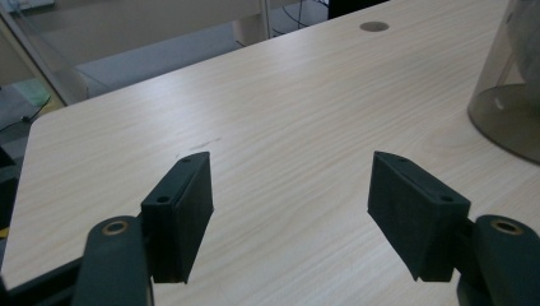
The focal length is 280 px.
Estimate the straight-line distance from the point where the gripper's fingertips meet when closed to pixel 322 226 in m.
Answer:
0.115

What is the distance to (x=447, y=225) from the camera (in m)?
0.069

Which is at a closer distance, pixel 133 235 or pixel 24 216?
pixel 133 235

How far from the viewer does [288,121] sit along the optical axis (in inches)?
12.29

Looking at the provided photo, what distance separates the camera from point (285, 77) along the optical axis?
1.270ft

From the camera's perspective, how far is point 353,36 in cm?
46.6

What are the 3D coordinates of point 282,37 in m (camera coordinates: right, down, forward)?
(0.022, -0.207, 0.494)

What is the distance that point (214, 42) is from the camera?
2288 mm

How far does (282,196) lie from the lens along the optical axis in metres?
0.238

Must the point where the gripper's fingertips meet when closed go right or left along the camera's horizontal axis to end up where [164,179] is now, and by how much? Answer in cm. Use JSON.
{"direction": "left", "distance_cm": 4.0}

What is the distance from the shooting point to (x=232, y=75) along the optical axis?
40.9 centimetres

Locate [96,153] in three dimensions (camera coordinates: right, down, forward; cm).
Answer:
(-19.5, 0.0, 30.8)

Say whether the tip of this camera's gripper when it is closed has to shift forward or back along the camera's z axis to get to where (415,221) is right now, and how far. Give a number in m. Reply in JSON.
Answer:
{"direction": "back", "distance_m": 0.037}

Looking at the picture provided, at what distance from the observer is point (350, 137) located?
28.3cm

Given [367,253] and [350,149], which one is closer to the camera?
[367,253]

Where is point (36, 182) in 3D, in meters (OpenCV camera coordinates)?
(-0.242, 0.031, 0.284)

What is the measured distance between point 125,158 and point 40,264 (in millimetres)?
118

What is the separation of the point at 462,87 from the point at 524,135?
0.111 metres

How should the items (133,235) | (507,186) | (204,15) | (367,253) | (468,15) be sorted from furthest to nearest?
1. (204,15)
2. (468,15)
3. (507,186)
4. (367,253)
5. (133,235)

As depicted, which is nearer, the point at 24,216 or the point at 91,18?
the point at 24,216

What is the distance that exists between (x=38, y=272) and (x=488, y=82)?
1.355 ft

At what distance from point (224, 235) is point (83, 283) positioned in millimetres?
173

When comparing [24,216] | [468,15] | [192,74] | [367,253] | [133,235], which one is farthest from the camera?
[468,15]

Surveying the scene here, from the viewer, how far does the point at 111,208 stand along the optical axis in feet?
0.813

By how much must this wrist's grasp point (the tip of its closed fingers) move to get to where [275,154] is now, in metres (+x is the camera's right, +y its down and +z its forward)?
(-0.004, -0.006, 0.162)

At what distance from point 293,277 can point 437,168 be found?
158 millimetres

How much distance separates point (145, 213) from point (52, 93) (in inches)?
66.64
